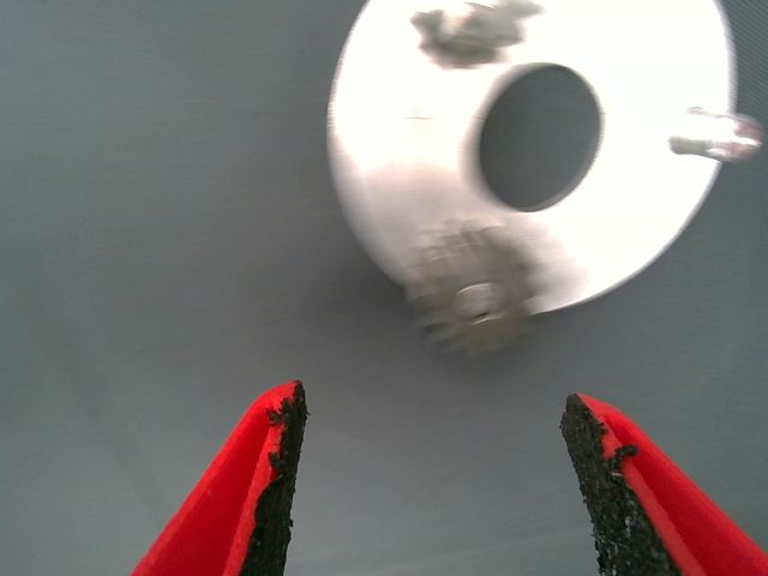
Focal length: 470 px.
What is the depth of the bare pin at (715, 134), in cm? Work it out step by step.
True size ~ 1.5 cm
Endpoints: (712, 158), (719, 114)
Apparent size = sqrt((719 - 712)**2 + (158 - 114)**2) = 45 px
Depth = focal length * true size / apparent size = 470 * 1.5 / 45 = 15.7 cm
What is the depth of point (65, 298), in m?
0.18
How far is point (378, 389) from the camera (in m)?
0.21
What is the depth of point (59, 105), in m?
0.15
